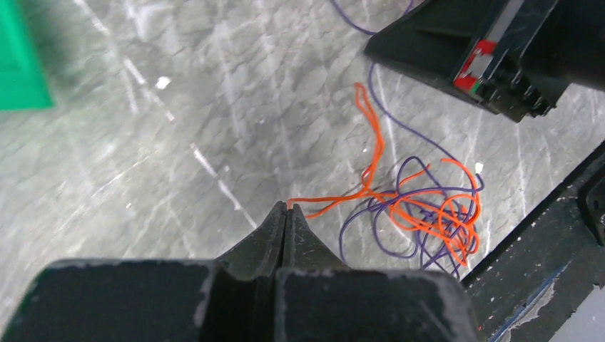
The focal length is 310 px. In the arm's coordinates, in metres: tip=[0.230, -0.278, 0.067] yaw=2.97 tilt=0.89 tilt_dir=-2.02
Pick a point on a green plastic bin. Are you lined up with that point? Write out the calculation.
Green plastic bin: at (23, 89)
Going straight down, the gripper lands at: (265, 196)
Gap right in the picture ~ -0.110 m
Gap up in the picture ~ 0.052 m
Picture right, in the arm's axes = (cos(yaw), sin(yaw)) = (cos(2.97), sin(2.97)) = (-0.985, 0.171)
Picture up, in the arm's axes = (-sin(yaw), cos(yaw)) = (-0.171, -0.985)
Move = gap right * picture right + gap up * picture up = -0.110 * (-0.985, 0.171) + 0.052 * (-0.171, -0.985) = (0.099, -0.070) m
Goal = tip + move = (0.230, -0.278) + (0.099, -0.070) = (0.329, -0.348) m
Length of the move = sqrt(0.099**2 + (-0.070)**2) = 0.121 m
Lined up (within 0.02 m)? 0.121 >= 0.02, so no
